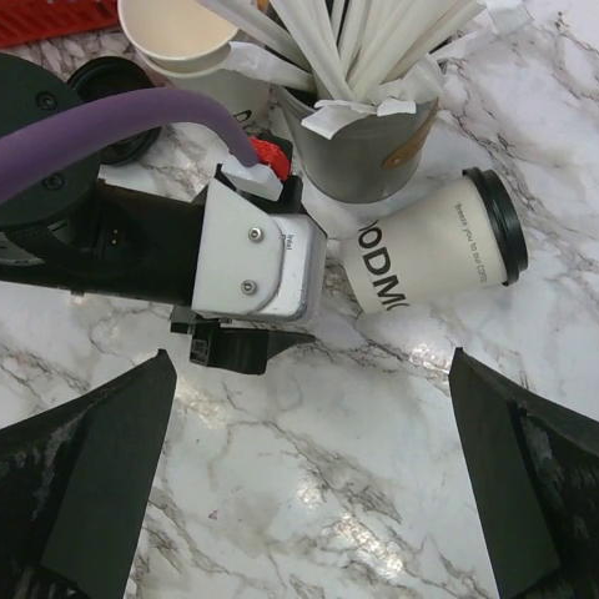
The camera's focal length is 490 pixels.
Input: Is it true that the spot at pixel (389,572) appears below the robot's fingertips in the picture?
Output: Yes.
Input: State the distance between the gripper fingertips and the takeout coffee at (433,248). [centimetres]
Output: Around 20.9 cm, I'd say.
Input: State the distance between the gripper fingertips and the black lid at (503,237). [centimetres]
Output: Around 21.5 cm, I'd say.
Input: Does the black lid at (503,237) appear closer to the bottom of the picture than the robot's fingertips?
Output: No.
